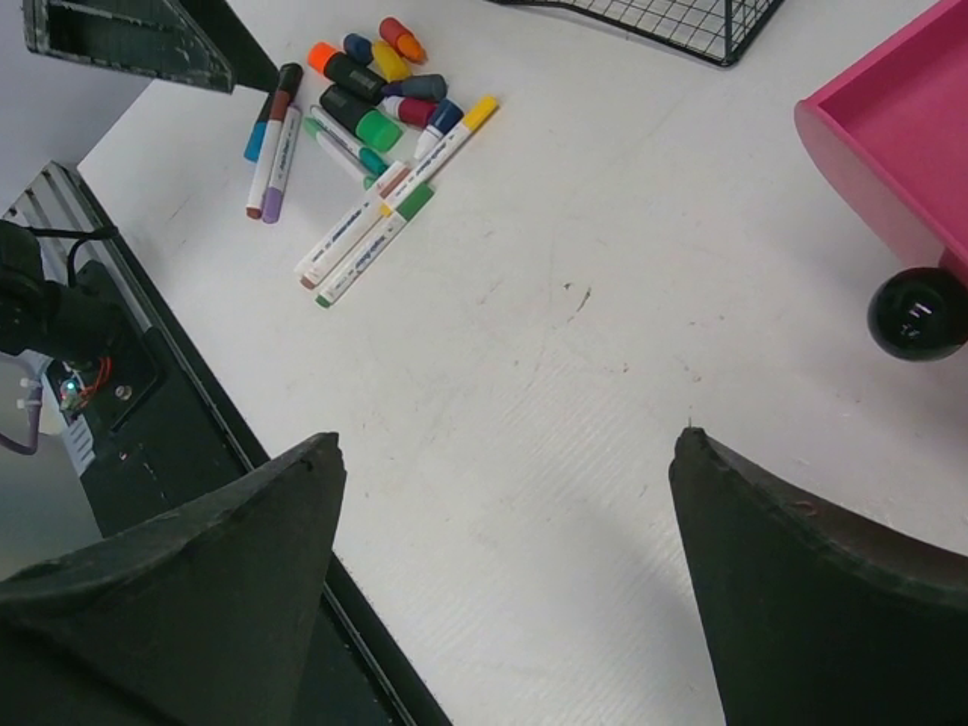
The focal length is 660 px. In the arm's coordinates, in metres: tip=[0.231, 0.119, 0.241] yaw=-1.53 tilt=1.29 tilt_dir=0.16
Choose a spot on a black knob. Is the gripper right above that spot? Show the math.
Black knob: pixel (923, 310)
Going straight down, the gripper lands at: (678, 551)
Gap right in the picture ≈ 0.104 m
Gap up in the picture ≈ 0.051 m
Picture right, in the arm's axes = (cos(yaw), sin(yaw)) = (cos(-1.53), sin(-1.53)) = (0.041, -0.999)
Picture up, in the arm's axes = (-sin(yaw), cos(yaw)) = (0.999, 0.041)
Move = gap right × picture right + gap up × picture up = 0.104 × (0.041, -0.999) + 0.051 × (0.999, 0.041) = (0.055, -0.102) m
Target = tip + move = (0.231, 0.119) + (0.055, -0.102) = (0.286, 0.017) m
Distance to move = √(0.055² + (-0.102)²) = 0.116 m
Lined up (within 0.02 m)? 0.116 ≥ 0.02, so no
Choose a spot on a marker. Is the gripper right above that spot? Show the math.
Marker: pixel (392, 223)
Going straight down, the gripper lands at: (678, 551)
Gap right in the picture ≈ -0.187 m
Gap up in the picture ≈ 0.247 m
Picture right, in the arm's axes = (cos(yaw), sin(yaw)) = (cos(-1.53), sin(-1.53)) = (0.041, -0.999)
Picture up, in the arm's axes = (-sin(yaw), cos(yaw)) = (0.999, 0.041)
Move = gap right × picture right + gap up × picture up = -0.187 × (0.041, -0.999) + 0.247 × (0.999, 0.041) = (0.239, 0.197) m
Target = tip + move = (0.231, 0.119) + (0.239, 0.197) = (0.470, 0.316) m
Distance to move = √(0.239² + 0.197²) = 0.310 m
Lined up (within 0.02 m)? 0.310 ≥ 0.02, so no
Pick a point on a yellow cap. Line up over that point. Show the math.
Yellow cap: pixel (486, 105)
Going straight down, the gripper lands at: (678, 551)
Gap right in the picture ≈ -0.110 m
Gap up in the picture ≈ 0.331 m
Picture right, in the arm's axes = (cos(yaw), sin(yaw)) = (cos(-1.53), sin(-1.53)) = (0.041, -0.999)
Picture up, in the arm's axes = (-sin(yaw), cos(yaw)) = (0.999, 0.041)
Move = gap right × picture right + gap up × picture up = -0.110 × (0.041, -0.999) + 0.331 × (0.999, 0.041) = (0.326, 0.123) m
Target = tip + move = (0.231, 0.119) + (0.326, 0.123) = (0.557, 0.242) m
Distance to move = √(0.326² + 0.123²) = 0.348 m
Already lined up (within 0.02 m)? 0.348 ≥ 0.02, so no
